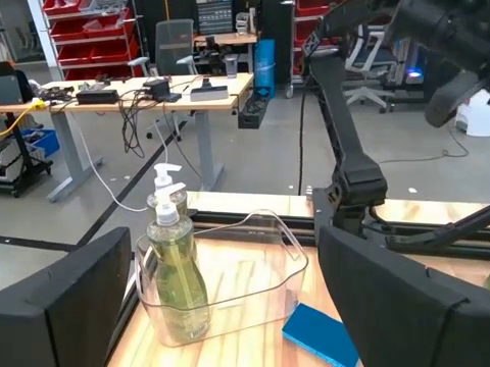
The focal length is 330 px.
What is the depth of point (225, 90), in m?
1.86
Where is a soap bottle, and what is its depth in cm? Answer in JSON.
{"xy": [180, 280], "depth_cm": 45.9}
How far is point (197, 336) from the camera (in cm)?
49.9
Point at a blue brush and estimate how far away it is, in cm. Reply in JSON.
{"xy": [311, 329], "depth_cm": 48.7}
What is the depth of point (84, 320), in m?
0.07
